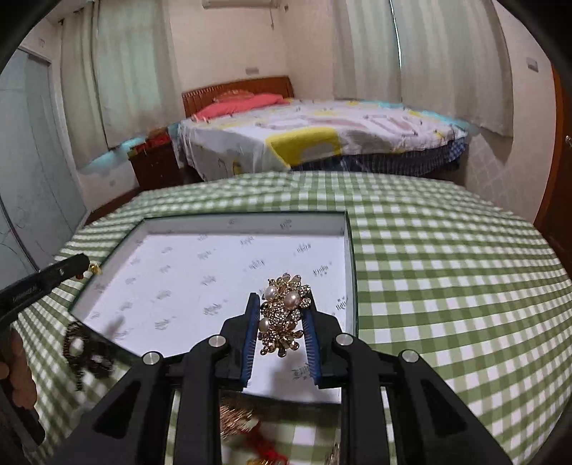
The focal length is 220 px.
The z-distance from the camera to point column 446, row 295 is 0.173 meters.
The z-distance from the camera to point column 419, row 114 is 1.010 meters.
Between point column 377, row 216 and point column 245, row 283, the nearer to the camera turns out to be point column 245, row 283.
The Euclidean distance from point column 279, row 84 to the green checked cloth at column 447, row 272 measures 2.893 meters.
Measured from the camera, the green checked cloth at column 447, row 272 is 0.194 meters away.
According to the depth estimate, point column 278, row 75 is 2.187 meters from the camera.
